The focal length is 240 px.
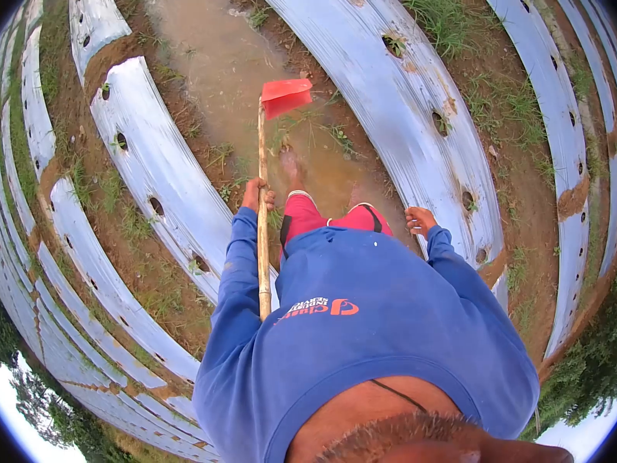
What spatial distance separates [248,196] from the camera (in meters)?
0.564

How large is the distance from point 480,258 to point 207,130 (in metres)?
1.831

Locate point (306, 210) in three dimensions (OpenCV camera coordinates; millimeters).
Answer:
(-5, -68, 759)

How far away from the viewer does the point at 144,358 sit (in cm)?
191.7

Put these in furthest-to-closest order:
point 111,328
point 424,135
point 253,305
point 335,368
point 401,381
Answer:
point 111,328 → point 424,135 → point 253,305 → point 335,368 → point 401,381

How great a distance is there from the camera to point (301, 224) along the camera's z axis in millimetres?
703

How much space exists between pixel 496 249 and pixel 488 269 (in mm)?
176

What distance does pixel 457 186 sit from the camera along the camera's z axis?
105.1cm

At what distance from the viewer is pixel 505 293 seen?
1352 millimetres

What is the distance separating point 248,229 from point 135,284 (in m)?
1.753

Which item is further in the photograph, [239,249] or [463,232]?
[463,232]

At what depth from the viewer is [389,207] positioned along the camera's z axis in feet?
4.194

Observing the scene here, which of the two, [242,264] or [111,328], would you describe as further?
[111,328]

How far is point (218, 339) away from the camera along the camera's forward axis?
11.47 inches

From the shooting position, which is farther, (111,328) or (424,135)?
(111,328)

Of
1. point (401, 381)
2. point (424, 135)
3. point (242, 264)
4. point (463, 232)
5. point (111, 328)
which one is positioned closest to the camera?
point (401, 381)

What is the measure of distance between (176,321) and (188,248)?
0.937 meters

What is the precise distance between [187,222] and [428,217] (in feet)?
3.718

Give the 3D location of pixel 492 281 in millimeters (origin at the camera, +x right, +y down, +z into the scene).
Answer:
(1330, 372, 1309)

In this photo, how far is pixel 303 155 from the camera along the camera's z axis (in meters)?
1.171

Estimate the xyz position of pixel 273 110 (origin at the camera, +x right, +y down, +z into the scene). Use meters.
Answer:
(-0.159, -0.539, 0.957)

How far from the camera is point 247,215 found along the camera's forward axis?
55.2 cm

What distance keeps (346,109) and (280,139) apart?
37.4 centimetres
